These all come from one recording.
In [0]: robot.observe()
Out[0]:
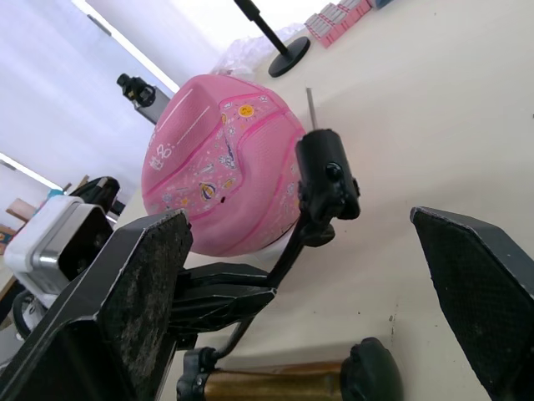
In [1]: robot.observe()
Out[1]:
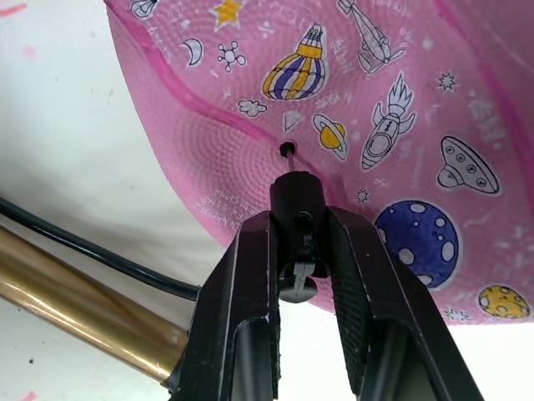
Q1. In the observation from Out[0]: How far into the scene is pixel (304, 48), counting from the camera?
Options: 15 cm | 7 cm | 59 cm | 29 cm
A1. 59 cm

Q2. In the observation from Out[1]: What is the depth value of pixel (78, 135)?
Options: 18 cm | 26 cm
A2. 18 cm

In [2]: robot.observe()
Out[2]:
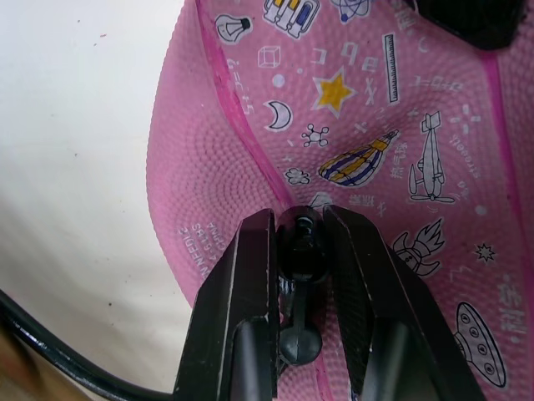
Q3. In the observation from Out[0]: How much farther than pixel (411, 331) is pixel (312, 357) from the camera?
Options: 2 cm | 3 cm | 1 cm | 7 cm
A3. 3 cm

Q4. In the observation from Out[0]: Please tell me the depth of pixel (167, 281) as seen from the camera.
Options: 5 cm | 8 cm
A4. 8 cm

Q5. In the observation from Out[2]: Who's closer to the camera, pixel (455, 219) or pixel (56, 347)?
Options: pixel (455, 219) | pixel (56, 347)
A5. pixel (455, 219)

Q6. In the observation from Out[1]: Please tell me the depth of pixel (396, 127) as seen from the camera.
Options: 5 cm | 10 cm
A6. 10 cm

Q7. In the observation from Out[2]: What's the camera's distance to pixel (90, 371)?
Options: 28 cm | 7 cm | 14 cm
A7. 14 cm

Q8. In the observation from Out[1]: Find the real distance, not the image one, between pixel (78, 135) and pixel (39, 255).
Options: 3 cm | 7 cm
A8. 7 cm

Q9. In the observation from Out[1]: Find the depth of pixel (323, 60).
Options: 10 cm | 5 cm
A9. 10 cm

